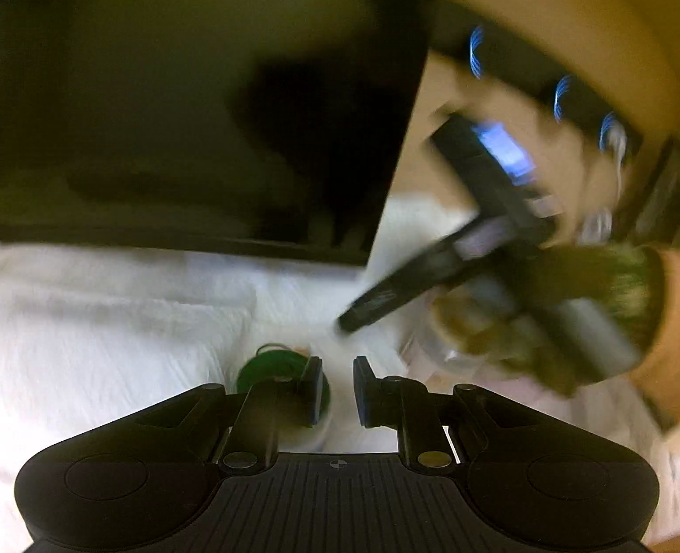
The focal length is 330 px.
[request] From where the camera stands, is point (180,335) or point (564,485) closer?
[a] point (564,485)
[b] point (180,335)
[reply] a
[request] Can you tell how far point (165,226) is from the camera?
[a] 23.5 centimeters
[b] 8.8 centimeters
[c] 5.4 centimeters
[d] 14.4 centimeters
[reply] a
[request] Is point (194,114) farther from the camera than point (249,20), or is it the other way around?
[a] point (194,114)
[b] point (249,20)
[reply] a
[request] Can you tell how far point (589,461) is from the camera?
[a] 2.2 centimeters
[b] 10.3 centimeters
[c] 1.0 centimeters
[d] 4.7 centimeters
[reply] d
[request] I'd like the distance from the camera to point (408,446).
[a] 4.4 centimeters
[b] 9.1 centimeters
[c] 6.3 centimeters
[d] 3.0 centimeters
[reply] c
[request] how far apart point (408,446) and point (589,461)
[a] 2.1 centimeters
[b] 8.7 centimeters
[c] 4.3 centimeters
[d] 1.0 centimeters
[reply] c
